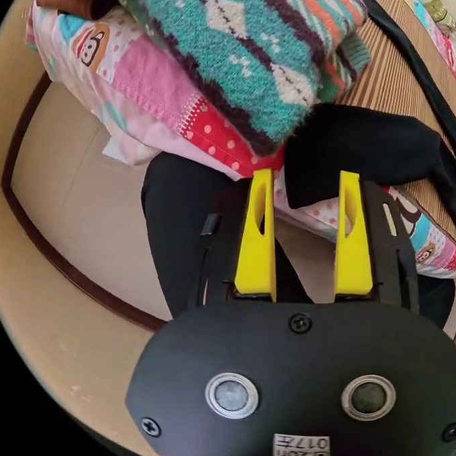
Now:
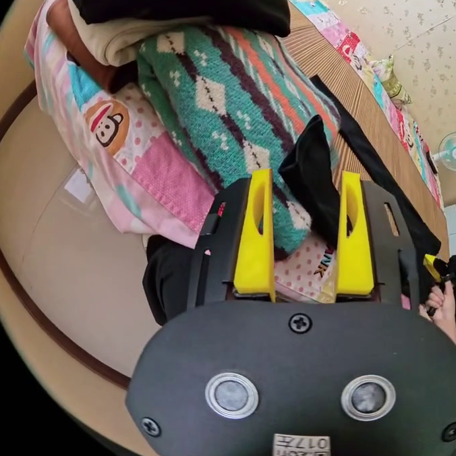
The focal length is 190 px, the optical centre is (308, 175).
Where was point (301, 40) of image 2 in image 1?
out of view
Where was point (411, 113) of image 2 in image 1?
out of view
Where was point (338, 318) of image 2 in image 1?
on the gripper
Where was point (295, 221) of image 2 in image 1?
[285, 88]
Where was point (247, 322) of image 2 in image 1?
on the gripper
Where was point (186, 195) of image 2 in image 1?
[162, 89]
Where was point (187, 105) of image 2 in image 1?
out of view
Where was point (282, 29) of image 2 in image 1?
out of view
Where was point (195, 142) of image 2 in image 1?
[153, 10]
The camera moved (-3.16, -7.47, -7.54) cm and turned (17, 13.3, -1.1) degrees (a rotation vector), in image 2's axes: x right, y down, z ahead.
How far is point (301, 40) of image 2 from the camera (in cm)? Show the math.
Same point in image 1: out of view, so can't triangulate
Estimated depth ≈ 57.3 cm
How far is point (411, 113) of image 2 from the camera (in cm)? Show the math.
Same point in image 1: out of view, so can't triangulate
Estimated depth ≈ 156.2 cm
